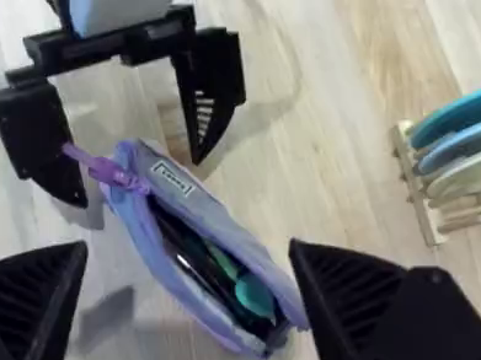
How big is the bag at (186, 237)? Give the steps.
Real size ≈ 21.6 cm
Edge pixels: (112, 160), (285, 341)
Apparent size = √((285 − 112)² + (341 − 160)²) = 250 px
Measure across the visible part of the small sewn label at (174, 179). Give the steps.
Real size ≈ 3.7 cm
Edge pixels: (155, 164), (190, 192)
Apparent size = √((190 − 155)² + (192 − 164)²) = 45 px
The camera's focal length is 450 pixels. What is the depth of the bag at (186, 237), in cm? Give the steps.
Distance = focal length × real size / apparent size = 450 × 21.6 / 250 = 38.9 cm
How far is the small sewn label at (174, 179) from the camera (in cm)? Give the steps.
Distance = focal length × real size / apparent size = 450 × 3.7 / 45 = 37.0 cm
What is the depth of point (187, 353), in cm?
41.1
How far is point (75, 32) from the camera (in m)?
0.266
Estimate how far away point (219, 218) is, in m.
0.365
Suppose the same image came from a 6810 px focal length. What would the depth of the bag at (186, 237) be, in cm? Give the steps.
Distance = focal length × real size / apparent size = 6810 × 21.6 / 250 = 588.4 cm
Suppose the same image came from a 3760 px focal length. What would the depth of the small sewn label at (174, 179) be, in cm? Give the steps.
Distance = focal length × real size / apparent size = 3760 × 3.7 / 45 = 309.2 cm
